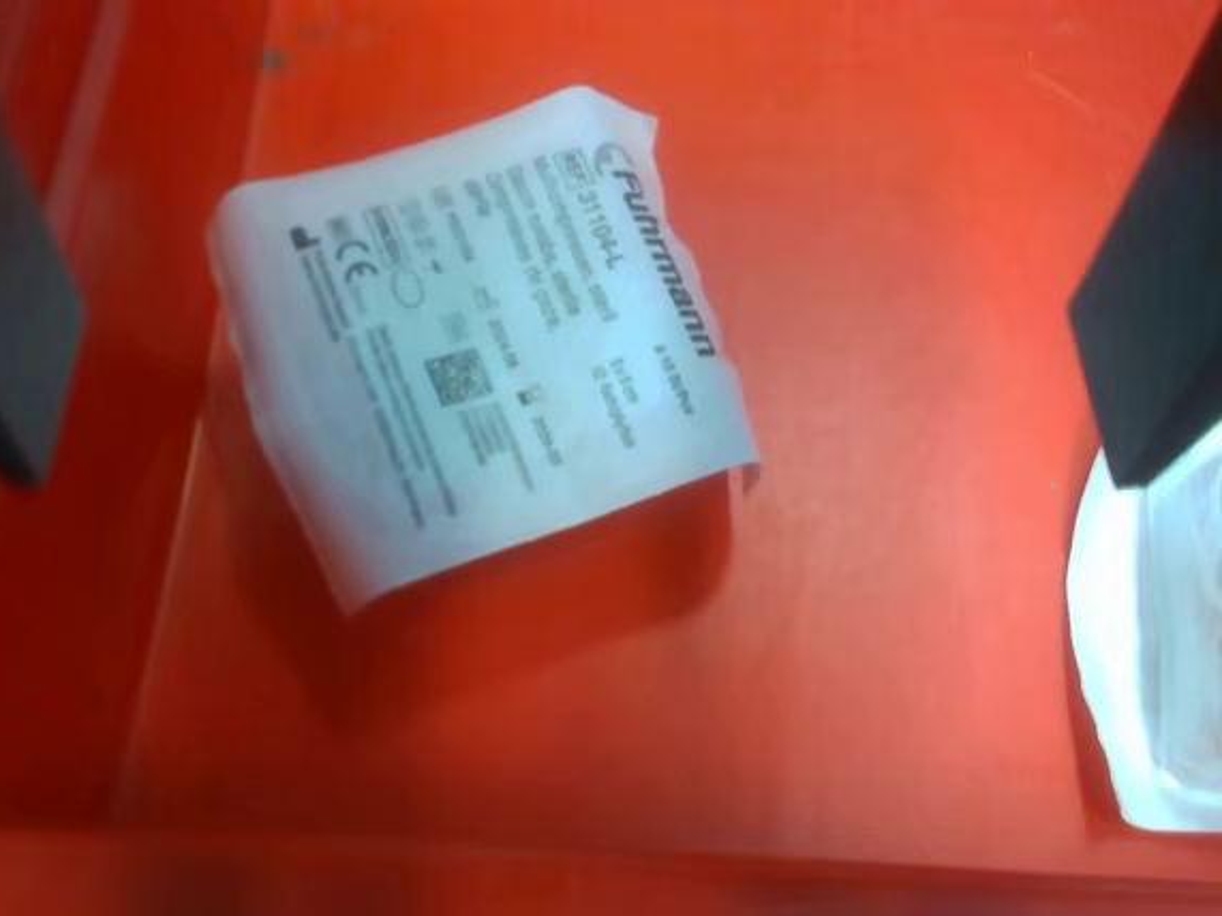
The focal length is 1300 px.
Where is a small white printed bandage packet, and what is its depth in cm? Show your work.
Position in the image: (478, 334)
Edges: (251, 413), (694, 268)
Size in pixels = √((694 − 251)² + (413 − 268)²) = 466 px
Real size ≈ 7.3 cm
Distance = focal length × real size ÷ size in pixels = 1300 × 7.3 ÷ 466 = 20.4 cm
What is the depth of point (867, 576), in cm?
20.9
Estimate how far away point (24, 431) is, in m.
0.102
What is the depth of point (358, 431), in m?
0.187
